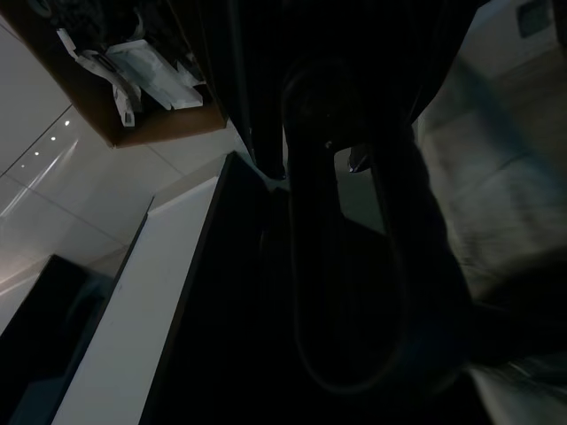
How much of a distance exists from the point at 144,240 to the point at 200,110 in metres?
0.411

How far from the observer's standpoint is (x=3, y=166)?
1.020 meters

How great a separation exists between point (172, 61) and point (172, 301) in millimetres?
467

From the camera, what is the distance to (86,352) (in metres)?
0.795

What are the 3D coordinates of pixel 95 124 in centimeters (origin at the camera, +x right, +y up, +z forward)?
(-38.4, 18.3, 70.7)

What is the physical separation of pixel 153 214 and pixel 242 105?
1.013m

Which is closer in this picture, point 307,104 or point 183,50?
point 307,104

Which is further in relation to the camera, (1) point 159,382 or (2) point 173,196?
(2) point 173,196

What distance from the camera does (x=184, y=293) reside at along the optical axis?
70.1 cm

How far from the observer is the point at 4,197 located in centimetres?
112.5

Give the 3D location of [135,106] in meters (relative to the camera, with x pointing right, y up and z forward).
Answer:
(-0.315, 0.228, 0.736)

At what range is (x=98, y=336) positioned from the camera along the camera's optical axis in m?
0.804

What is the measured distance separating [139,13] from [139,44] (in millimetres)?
47

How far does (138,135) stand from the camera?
0.761 metres

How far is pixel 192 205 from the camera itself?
0.903 m

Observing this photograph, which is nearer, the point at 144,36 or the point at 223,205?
the point at 144,36

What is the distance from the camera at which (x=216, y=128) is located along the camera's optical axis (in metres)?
0.699
